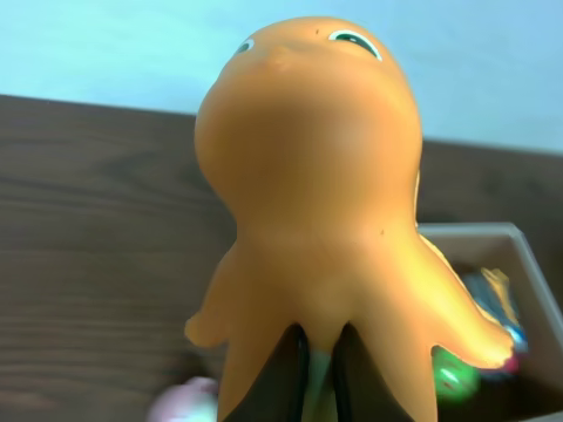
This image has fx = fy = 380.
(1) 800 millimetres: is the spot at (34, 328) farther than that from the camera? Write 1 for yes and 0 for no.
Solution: 0
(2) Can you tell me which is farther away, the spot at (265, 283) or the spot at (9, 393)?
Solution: the spot at (9, 393)
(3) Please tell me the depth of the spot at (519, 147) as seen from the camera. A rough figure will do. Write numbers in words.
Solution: six hundred thirty-four millimetres
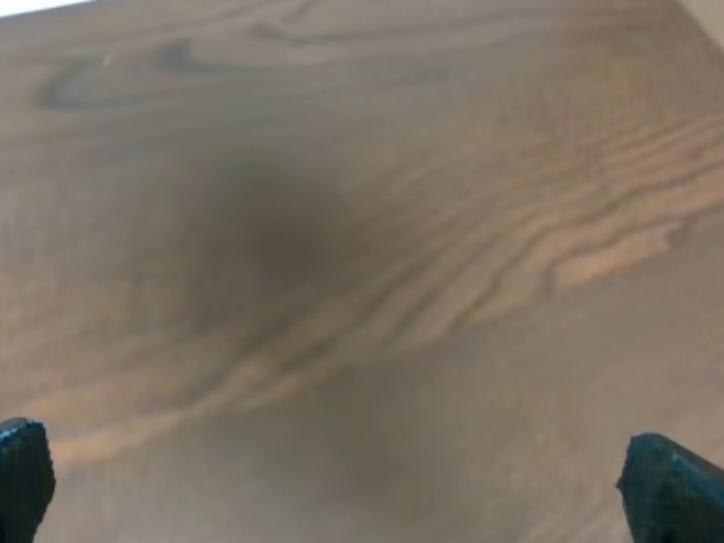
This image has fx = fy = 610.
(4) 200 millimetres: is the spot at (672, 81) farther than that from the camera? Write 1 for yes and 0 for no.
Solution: 1
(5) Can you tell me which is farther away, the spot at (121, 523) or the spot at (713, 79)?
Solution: the spot at (713, 79)
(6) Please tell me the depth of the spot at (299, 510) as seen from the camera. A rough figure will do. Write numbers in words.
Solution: three hundred twenty-eight millimetres
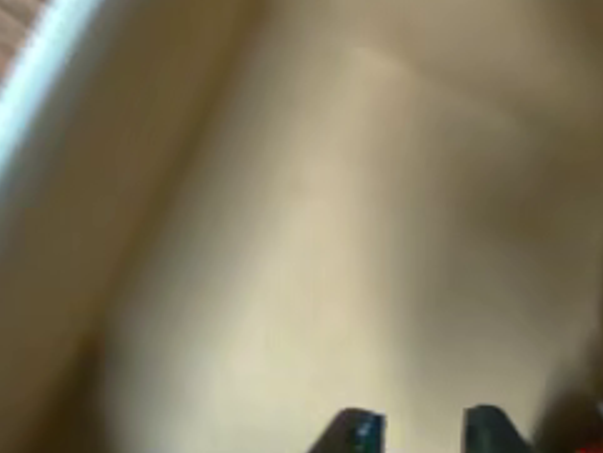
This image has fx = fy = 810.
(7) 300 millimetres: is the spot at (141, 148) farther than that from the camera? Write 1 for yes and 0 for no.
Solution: 0
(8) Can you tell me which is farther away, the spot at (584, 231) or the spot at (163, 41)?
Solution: the spot at (584, 231)
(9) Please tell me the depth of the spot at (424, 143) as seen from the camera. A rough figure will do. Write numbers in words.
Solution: two hundred one millimetres
